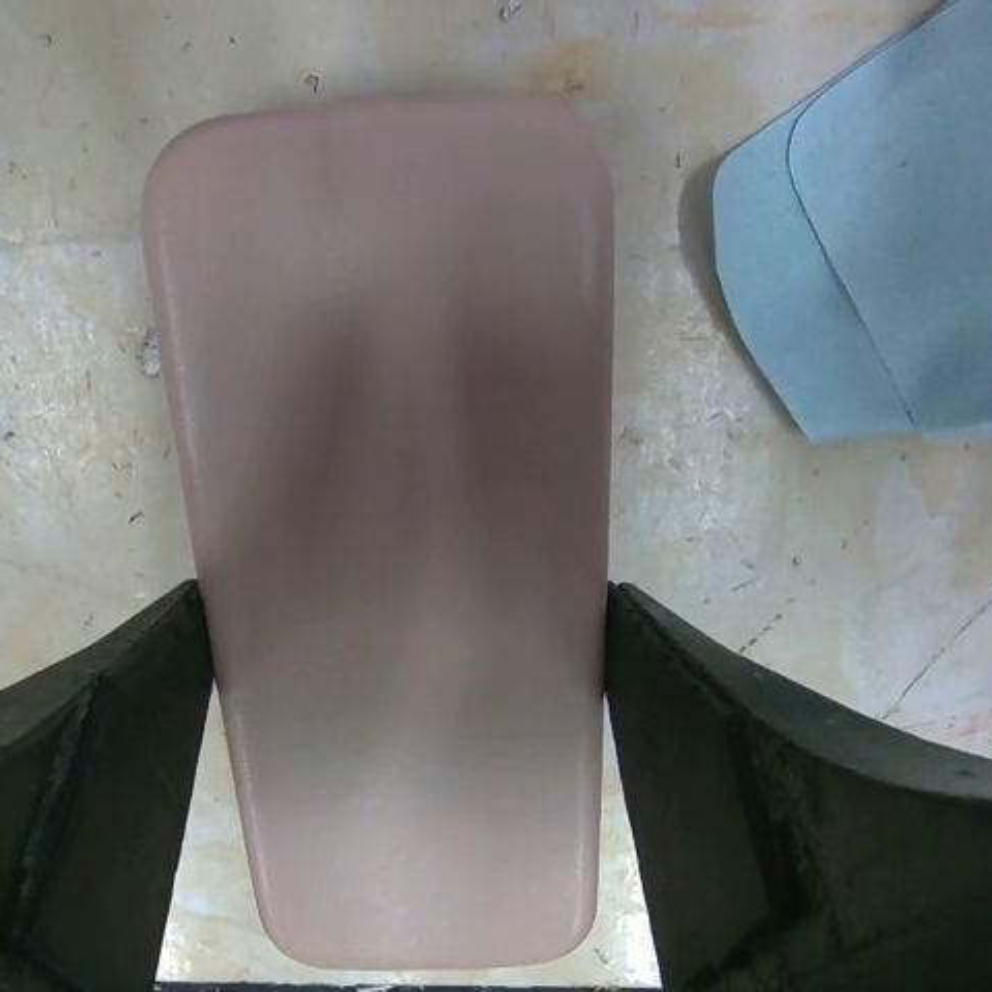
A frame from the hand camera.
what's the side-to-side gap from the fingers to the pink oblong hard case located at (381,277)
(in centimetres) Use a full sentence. Measured sideways from the fingers, the position of the pink oblong hard case is 0.4 centimetres left.
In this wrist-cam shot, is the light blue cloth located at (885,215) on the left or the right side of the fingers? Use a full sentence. To reach the light blue cloth located at (885,215), the hand has to go right.
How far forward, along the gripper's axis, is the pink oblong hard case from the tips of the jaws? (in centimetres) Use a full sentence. Only counting the approach direction, the pink oblong hard case is forward of the fingertip plane by 1.7 centimetres.
